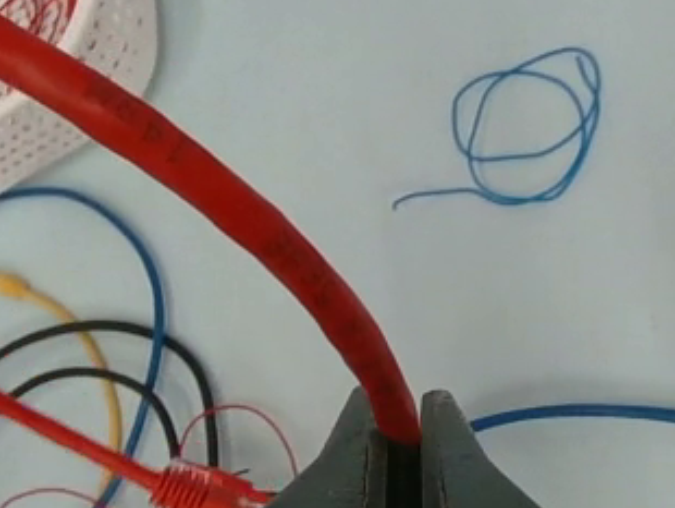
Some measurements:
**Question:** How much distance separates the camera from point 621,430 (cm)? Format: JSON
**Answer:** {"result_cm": 38.5}

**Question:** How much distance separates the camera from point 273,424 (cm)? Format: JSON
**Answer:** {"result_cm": 47.0}

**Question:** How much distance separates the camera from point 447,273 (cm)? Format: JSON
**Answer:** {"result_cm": 44.8}

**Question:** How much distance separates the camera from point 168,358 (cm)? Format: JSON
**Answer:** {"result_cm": 52.2}

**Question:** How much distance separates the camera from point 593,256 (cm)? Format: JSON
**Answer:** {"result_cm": 41.2}

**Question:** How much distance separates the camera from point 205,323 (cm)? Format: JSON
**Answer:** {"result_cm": 51.6}

